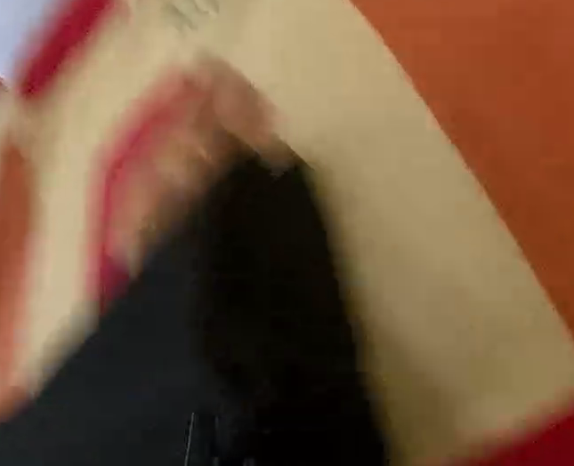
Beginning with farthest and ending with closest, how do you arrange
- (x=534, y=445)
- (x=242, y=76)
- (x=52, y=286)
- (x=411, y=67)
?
(x=52, y=286) → (x=242, y=76) → (x=411, y=67) → (x=534, y=445)

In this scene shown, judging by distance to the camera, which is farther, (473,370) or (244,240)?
(244,240)

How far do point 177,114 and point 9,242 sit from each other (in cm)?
19.3

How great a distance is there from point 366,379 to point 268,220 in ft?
0.181

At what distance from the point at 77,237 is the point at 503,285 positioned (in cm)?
25.7

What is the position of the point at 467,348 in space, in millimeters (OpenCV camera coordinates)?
(43, 26, 121)

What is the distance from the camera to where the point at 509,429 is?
106 millimetres

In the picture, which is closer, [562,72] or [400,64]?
[562,72]

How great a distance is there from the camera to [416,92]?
159 mm

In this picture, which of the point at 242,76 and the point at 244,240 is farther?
the point at 242,76

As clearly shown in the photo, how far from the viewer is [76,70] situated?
366 mm

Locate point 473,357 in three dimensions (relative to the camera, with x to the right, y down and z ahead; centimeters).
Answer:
(4.4, 2.8, 11.9)

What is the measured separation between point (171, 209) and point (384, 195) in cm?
10.9

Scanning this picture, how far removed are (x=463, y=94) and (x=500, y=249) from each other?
0.047 meters

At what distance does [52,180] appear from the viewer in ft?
1.196

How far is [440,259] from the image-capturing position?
135 millimetres

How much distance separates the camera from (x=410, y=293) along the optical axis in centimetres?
13.8

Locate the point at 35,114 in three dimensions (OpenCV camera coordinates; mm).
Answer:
(-191, -96, 385)

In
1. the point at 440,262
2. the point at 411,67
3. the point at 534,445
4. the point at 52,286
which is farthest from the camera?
the point at 52,286

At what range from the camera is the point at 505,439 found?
10.6 cm

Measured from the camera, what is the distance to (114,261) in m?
0.264

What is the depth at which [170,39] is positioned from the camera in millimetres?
305

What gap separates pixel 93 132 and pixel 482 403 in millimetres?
303
